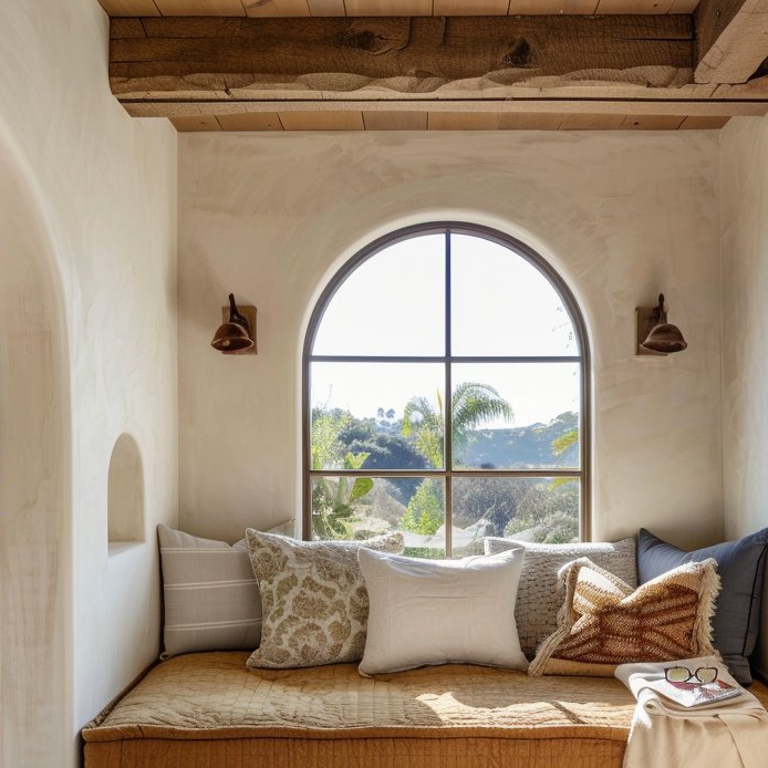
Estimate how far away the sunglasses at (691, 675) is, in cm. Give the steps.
Opposite edges: (664, 674), (718, 674)
Real size ≈ 17.1 cm
Apparent size = 718 - 664 = 54 px
Focal length ≈ 880 px
Depth = focal length * real size / apparent size = 880 * 17.1 / 54 = 278.7 cm
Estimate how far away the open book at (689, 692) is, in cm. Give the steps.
Opposite edges: (651, 689), (742, 690)
Real size ≈ 27.3 cm
Apparent size = sqrt((742 - 651)^2 + (690 - 689)^2) = 91 px
Depth = focal length * real size / apparent size = 880 * 27.3 / 91 = 264.0 cm
